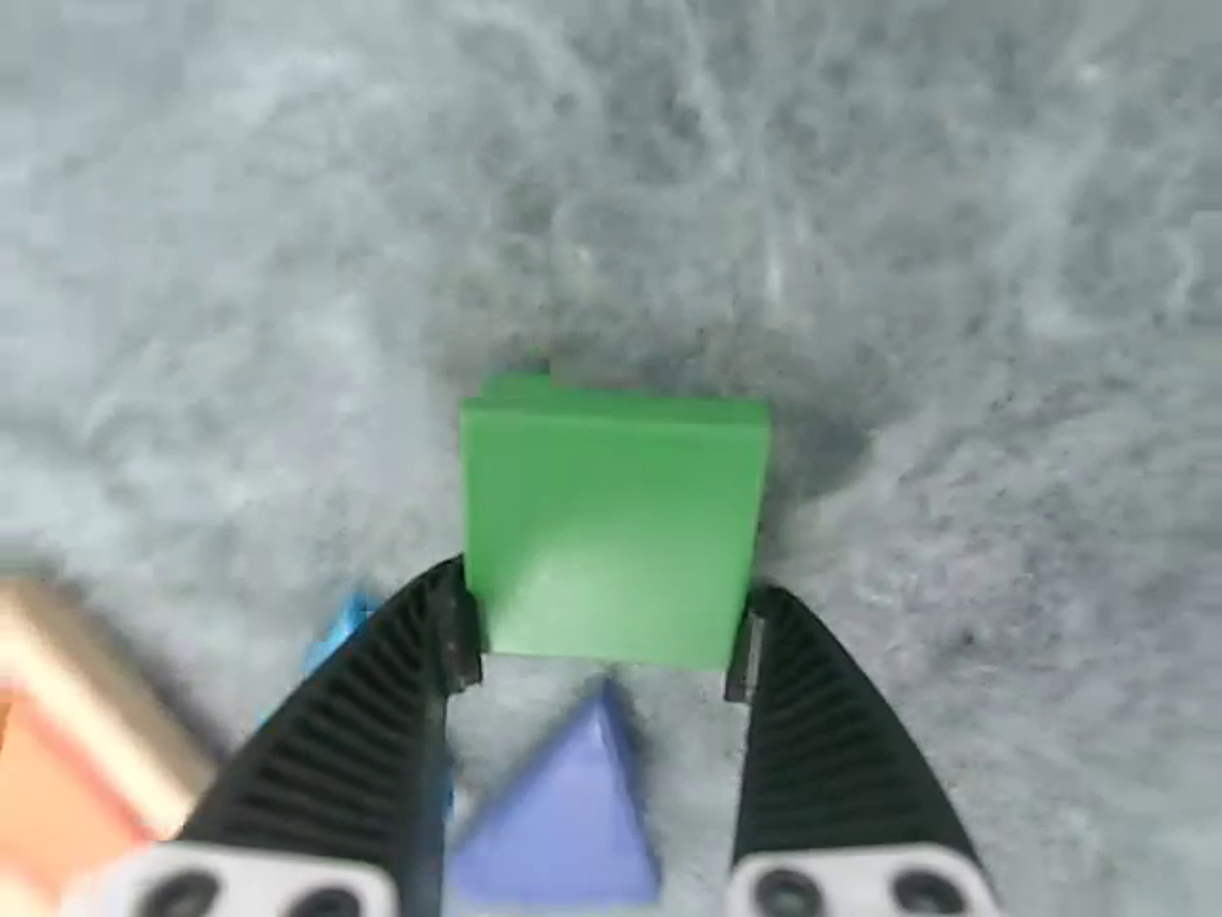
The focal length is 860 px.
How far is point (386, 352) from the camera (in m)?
0.12
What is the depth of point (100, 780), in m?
0.15
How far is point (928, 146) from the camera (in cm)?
10.3
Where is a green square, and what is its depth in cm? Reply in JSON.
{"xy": [611, 526], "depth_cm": 11.0}
